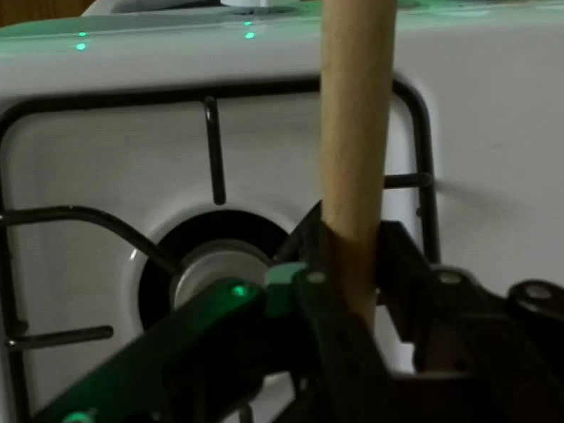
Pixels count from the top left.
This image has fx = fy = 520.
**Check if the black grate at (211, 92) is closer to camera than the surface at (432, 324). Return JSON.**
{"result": false}

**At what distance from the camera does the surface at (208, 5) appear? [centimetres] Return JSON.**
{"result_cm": 40.9}

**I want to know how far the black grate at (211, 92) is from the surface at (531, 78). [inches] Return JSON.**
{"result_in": 6.9}

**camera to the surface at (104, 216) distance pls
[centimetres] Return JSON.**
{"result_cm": 23.8}

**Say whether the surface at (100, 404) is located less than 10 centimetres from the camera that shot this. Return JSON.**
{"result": true}

